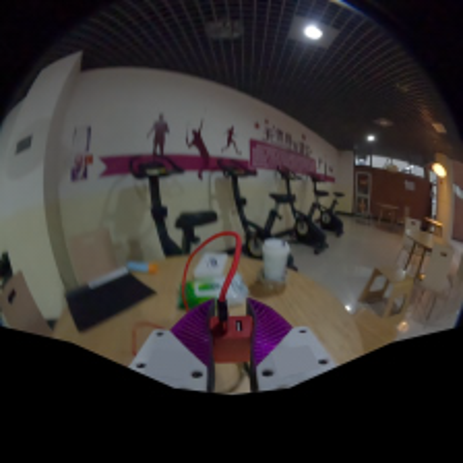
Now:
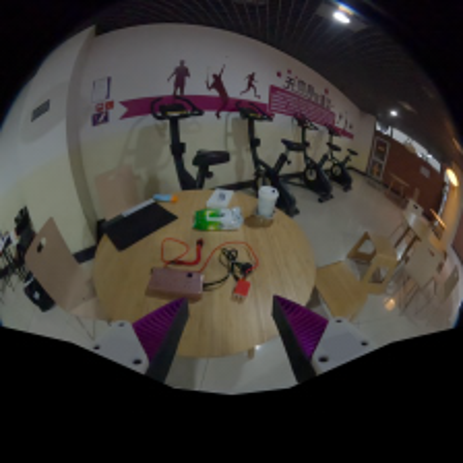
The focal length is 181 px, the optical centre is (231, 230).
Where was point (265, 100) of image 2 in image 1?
[246, 155]
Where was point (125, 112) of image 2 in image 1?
[104, 170]
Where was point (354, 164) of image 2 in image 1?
[340, 207]
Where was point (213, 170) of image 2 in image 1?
[199, 234]
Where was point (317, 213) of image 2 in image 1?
[316, 266]
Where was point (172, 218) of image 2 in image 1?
[149, 292]
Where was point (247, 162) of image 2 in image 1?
[234, 226]
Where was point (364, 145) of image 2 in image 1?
[347, 185]
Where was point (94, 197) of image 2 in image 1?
[74, 262]
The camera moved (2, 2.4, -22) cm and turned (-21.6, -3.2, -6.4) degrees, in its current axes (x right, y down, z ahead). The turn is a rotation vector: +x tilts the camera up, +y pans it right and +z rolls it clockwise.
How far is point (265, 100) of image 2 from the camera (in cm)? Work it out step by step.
Match in image 1: (246, 155)
Lens distortion: too large to triangulate
Depth ≈ 229.7 cm
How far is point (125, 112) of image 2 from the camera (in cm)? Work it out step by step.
Match in image 1: (104, 170)
Lens distortion: too large to triangulate
Depth ≈ 137.3 cm
